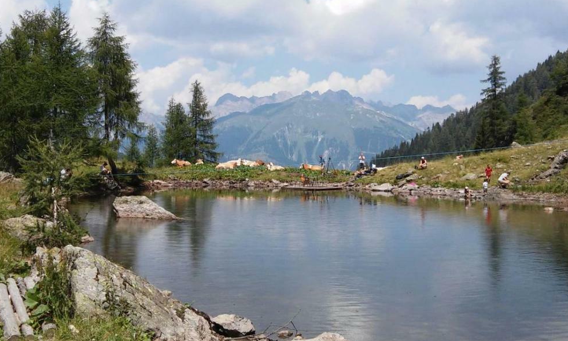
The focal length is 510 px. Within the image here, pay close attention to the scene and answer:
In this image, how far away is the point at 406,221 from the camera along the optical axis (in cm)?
3285

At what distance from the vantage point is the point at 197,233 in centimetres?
2773

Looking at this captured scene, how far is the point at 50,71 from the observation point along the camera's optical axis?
137 feet

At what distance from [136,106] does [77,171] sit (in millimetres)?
37228

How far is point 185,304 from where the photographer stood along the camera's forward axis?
13.9 metres

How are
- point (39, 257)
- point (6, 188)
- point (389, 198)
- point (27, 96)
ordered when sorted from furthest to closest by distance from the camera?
point (389, 198) → point (27, 96) → point (6, 188) → point (39, 257)

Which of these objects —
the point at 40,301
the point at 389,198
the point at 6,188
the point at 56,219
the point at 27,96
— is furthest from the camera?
the point at 389,198

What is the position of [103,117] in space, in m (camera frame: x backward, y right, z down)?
(-53.87, -19.01, -5.60)

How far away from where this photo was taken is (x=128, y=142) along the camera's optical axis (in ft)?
187

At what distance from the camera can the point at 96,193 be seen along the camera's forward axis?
49342mm

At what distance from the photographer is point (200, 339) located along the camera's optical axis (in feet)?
36.7

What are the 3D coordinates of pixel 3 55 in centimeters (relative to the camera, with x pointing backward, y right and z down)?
(-4077, -2234, -913)

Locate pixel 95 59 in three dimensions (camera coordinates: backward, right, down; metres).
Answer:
(-54.27, -19.97, -11.72)

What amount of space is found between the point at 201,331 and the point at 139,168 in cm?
4620

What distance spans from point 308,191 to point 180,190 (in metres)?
14.8

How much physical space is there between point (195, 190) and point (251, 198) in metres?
11.6

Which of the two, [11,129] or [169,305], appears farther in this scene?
[11,129]

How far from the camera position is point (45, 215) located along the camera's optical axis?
1905 cm

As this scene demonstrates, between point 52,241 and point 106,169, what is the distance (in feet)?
121

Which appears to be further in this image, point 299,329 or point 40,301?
point 299,329

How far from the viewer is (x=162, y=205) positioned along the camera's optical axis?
41506mm

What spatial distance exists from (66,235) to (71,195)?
230cm

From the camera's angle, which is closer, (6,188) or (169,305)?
(169,305)
